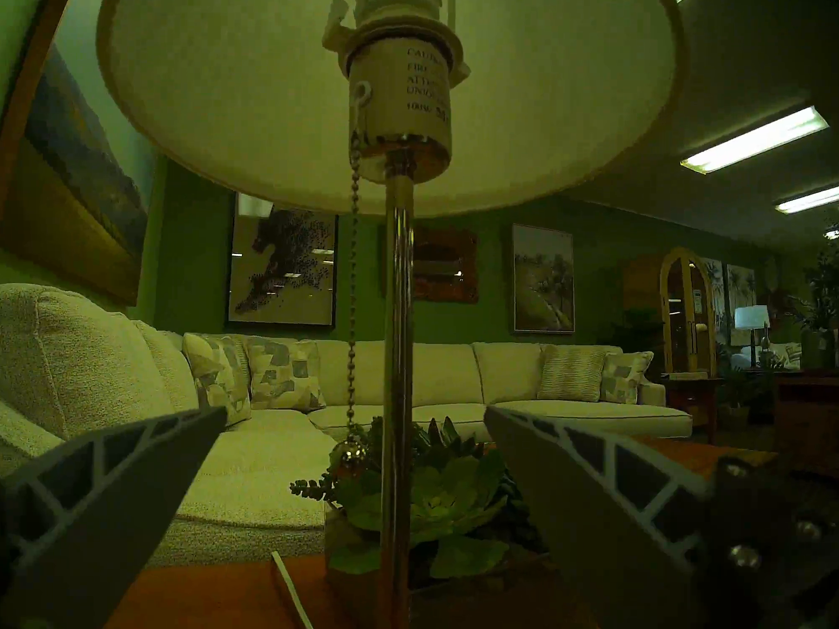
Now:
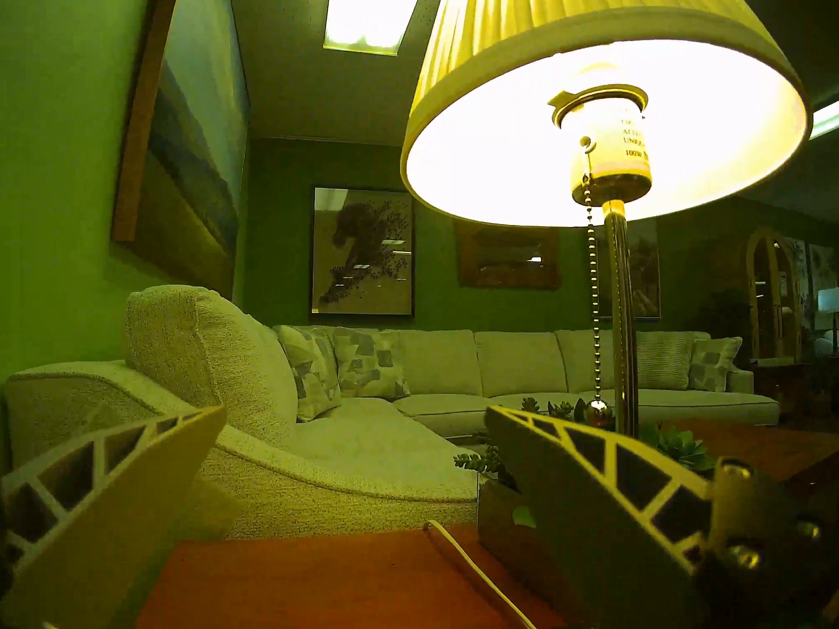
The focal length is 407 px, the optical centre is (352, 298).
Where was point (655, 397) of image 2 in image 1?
[568, 409]
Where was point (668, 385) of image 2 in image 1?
[580, 397]
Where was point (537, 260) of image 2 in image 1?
[458, 274]
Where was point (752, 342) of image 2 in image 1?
[664, 357]
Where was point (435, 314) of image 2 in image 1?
[355, 325]
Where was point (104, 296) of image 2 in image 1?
out of view
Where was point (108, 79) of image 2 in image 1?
out of view
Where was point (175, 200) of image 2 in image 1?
[58, 193]
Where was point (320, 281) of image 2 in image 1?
[238, 288]
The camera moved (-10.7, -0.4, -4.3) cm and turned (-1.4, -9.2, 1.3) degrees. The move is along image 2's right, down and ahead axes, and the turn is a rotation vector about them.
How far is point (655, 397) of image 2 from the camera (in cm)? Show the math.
Same point in image 1: (568, 409)
Lens distortion: too large to triangulate
Depth by eye ~ 236.7 cm
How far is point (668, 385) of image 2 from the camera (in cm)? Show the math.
Same point in image 1: (580, 397)
Lens distortion: too large to triangulate
Depth by eye ~ 259.9 cm
